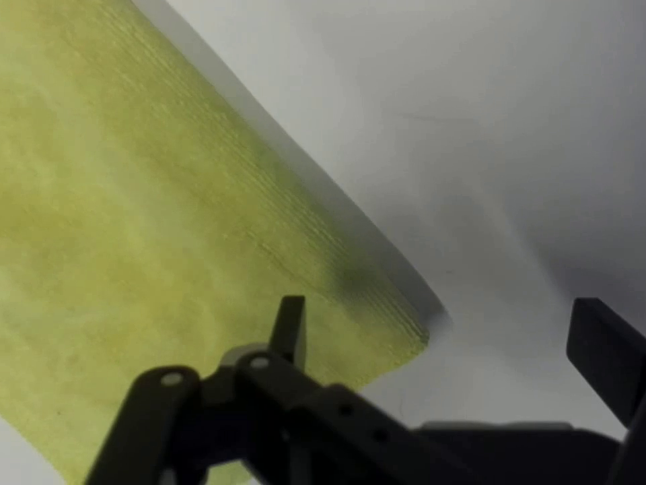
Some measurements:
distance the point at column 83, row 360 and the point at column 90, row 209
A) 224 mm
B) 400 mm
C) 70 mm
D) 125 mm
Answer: C
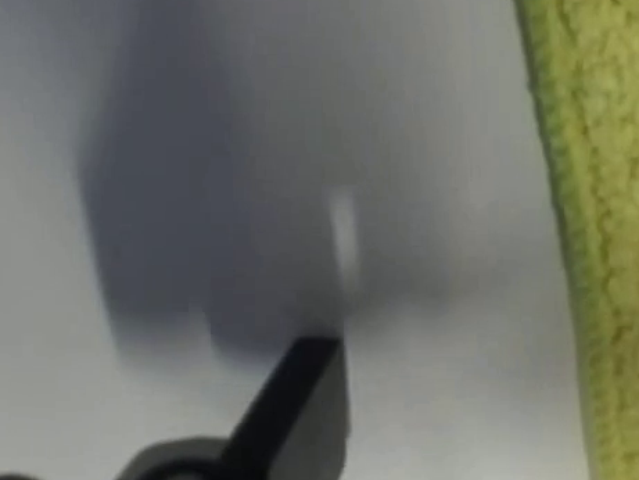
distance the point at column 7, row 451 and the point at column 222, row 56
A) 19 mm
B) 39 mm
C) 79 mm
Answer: C
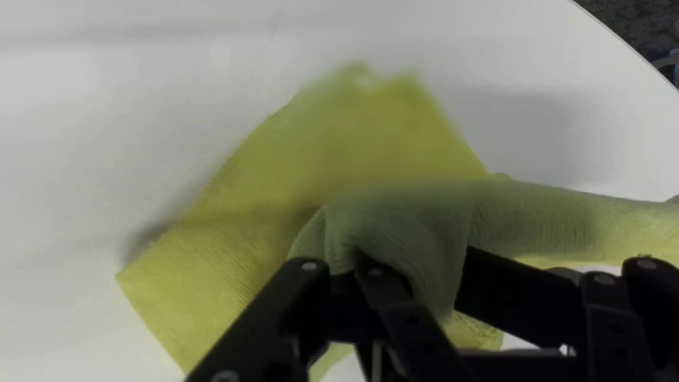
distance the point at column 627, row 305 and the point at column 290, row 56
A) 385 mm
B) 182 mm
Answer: B
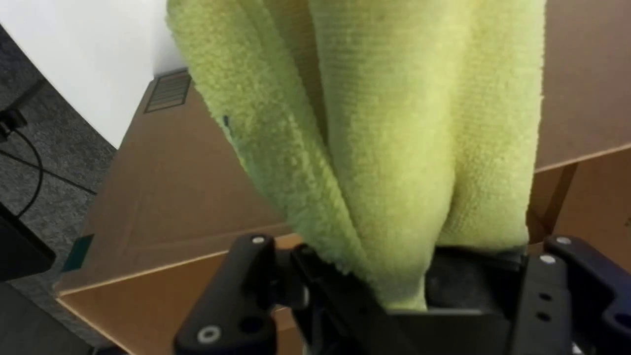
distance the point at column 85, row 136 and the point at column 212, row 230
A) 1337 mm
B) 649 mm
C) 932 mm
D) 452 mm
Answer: A
